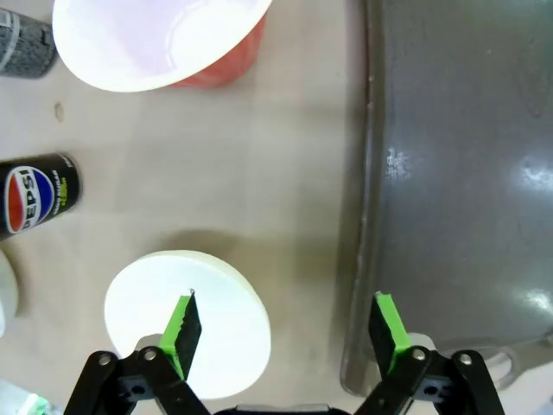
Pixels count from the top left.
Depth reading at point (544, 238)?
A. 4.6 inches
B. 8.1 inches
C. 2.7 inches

B. 8.1 inches

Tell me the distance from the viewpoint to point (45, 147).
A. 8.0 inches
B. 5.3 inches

A. 8.0 inches

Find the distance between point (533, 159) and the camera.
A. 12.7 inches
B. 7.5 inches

B. 7.5 inches

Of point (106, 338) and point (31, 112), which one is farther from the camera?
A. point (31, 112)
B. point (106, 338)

B. point (106, 338)

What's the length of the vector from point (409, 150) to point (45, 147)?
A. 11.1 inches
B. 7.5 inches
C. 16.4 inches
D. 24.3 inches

A. 11.1 inches

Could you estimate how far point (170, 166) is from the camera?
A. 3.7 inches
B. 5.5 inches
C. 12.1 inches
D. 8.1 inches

D. 8.1 inches

